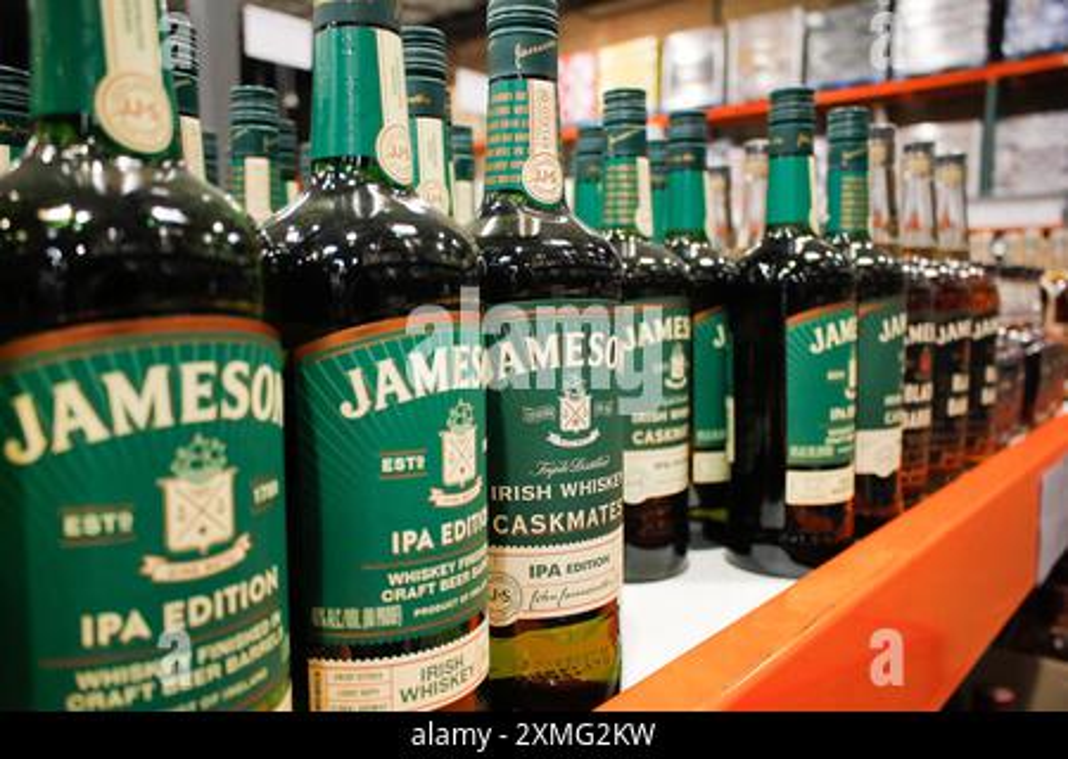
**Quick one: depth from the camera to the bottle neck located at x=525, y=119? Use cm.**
63.4 cm.

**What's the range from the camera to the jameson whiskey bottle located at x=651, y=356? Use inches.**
31.1 in.

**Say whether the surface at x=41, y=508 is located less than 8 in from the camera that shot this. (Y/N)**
N.

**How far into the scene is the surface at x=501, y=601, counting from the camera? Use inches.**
25.2 in.

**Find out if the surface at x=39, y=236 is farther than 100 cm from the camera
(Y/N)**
N.

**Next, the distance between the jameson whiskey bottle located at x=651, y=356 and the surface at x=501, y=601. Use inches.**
8.2 in.

